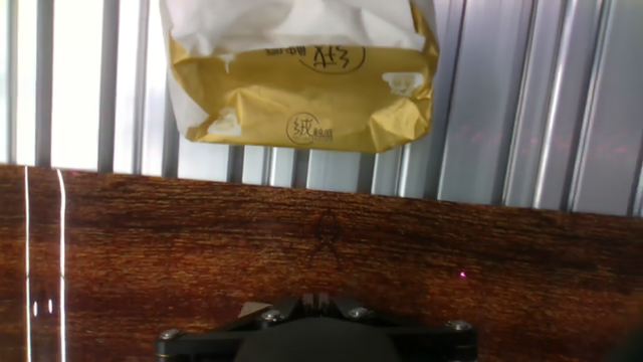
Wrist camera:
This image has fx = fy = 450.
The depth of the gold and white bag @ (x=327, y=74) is 22 centimetres.
